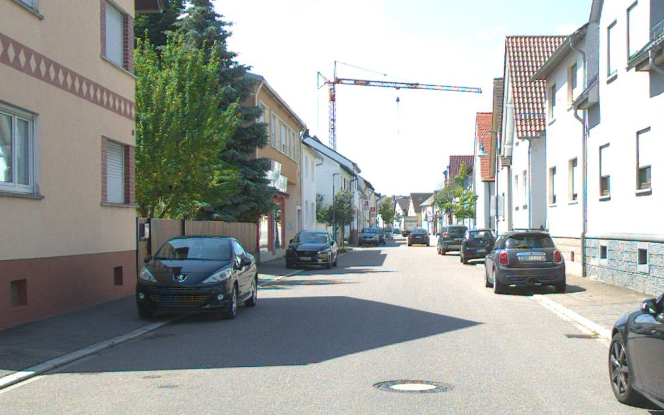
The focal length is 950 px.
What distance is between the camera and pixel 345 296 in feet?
70.0

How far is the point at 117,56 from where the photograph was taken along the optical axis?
21.3 m

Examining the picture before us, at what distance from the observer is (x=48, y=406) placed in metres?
8.67

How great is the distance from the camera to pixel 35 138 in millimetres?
15918

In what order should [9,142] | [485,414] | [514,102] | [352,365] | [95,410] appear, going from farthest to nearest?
[514,102], [9,142], [352,365], [95,410], [485,414]

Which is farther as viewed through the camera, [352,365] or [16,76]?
[16,76]

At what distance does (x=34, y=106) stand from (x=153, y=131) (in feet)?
35.2

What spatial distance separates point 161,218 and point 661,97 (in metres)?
15.2

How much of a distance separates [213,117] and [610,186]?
37.8 ft

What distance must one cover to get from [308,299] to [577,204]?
11.5 m

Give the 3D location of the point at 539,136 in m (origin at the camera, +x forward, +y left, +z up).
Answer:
(38.80, -8.63, 2.81)

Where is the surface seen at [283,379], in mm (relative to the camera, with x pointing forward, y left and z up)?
(9589, 490, -1652)

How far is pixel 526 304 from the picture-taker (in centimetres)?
1917

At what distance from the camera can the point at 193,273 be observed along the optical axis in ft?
54.3

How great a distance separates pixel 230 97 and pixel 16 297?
20.4m

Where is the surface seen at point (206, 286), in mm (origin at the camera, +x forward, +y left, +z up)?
(16367, 2136, -1287)

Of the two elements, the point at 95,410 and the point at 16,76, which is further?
the point at 16,76

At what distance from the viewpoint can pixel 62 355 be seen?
12232mm

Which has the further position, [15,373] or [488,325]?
[488,325]

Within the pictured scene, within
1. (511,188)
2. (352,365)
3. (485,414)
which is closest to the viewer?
(485,414)

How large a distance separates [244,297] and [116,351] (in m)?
5.30

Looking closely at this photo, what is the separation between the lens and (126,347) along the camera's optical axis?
1317cm

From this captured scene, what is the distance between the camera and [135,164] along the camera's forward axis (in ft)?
86.7
